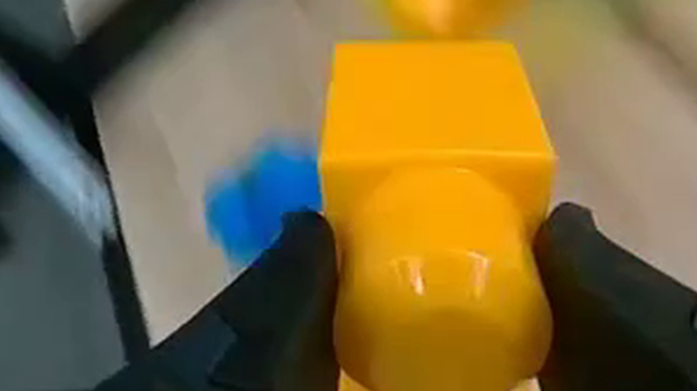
**Which one is farther, camera-wise: the spot at pixel (15,47) or the spot at pixel (248,231)?**
The spot at pixel (15,47)

**What's the camera depth reading for the spot at pixel (143,273)?**
19.6 inches

**Depth of the spot at pixel (78,57) from the viewer?**
23.4 inches

